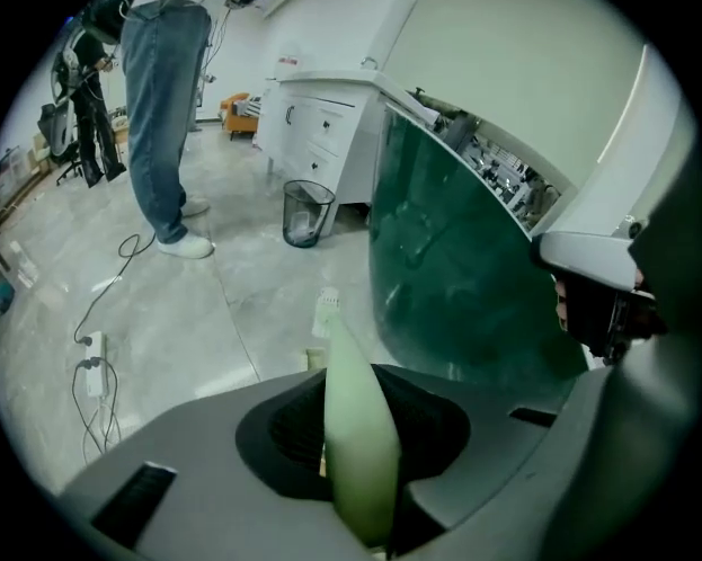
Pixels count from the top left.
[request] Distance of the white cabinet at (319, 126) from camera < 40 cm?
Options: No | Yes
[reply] No
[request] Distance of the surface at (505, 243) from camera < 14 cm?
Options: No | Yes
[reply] No
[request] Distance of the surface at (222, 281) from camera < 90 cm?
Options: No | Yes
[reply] Yes
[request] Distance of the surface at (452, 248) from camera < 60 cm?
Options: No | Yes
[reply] Yes
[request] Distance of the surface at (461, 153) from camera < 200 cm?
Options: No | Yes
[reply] Yes
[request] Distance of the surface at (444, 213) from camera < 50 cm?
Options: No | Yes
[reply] Yes
